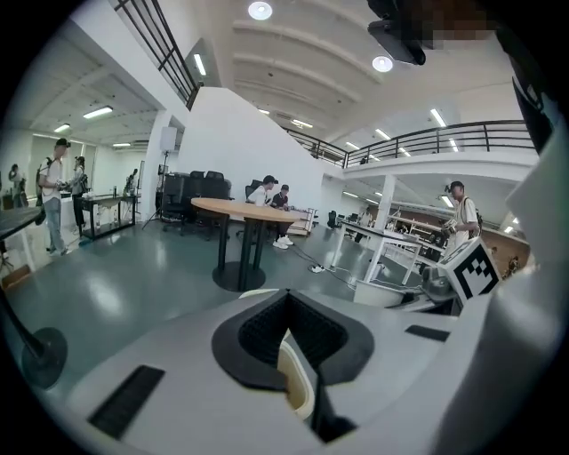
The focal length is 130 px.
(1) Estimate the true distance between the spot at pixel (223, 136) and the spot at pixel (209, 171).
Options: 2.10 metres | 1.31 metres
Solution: 1.31 metres
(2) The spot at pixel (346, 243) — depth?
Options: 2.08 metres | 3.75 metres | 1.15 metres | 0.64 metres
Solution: 3.75 metres
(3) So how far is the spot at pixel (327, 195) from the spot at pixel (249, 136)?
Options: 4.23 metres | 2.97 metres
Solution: 4.23 metres
